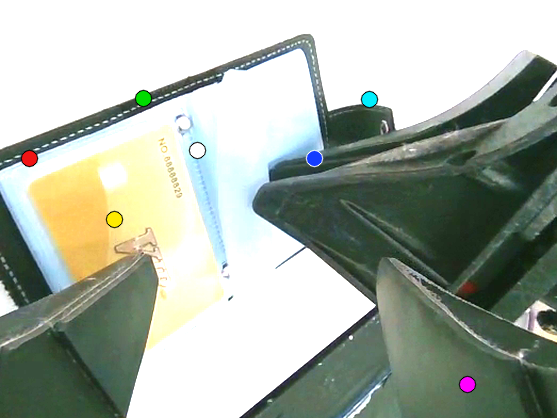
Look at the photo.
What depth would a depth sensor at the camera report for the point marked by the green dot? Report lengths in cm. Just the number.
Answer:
16.9
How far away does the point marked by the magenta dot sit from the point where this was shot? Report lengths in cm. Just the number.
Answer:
7.6
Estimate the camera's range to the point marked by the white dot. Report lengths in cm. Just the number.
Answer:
18.5
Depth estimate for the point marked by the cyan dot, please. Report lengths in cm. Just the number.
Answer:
25.8
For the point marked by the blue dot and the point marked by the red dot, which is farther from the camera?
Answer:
point marked by the blue dot
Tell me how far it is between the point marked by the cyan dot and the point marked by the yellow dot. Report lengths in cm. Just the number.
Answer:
15.7
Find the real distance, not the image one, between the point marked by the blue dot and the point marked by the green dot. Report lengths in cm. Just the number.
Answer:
7.5
